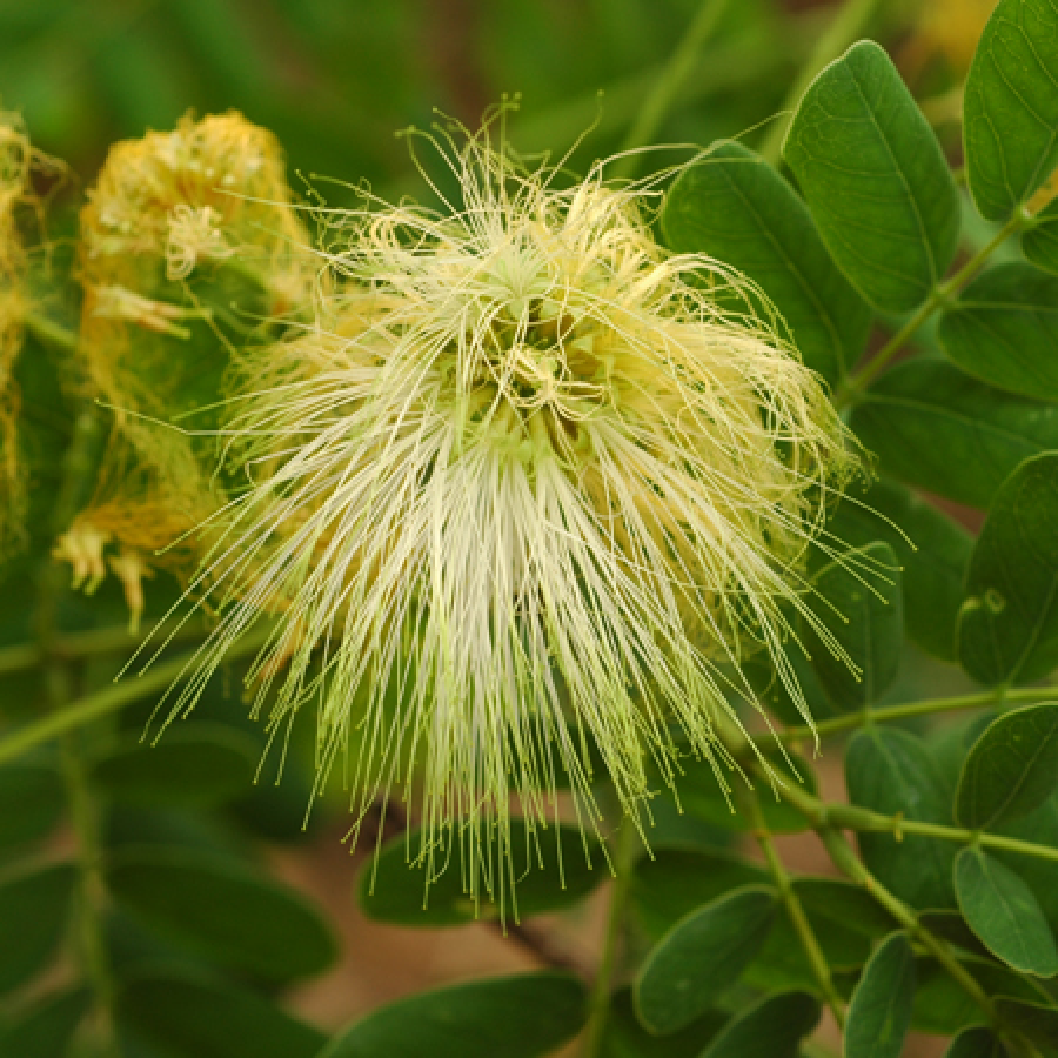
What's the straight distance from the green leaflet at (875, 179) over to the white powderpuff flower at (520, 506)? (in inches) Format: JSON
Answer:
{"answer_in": 1.7}
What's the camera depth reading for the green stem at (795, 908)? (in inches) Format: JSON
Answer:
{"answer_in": 6.8}
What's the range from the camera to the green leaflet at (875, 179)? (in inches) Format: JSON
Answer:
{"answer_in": 6.5}
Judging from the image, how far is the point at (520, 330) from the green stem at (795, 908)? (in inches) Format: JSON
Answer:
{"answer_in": 2.3}
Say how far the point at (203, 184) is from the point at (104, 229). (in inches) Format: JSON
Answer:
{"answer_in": 0.4}
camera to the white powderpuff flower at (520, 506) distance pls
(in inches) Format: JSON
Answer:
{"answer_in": 6.4}
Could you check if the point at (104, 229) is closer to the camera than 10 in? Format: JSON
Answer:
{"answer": true}
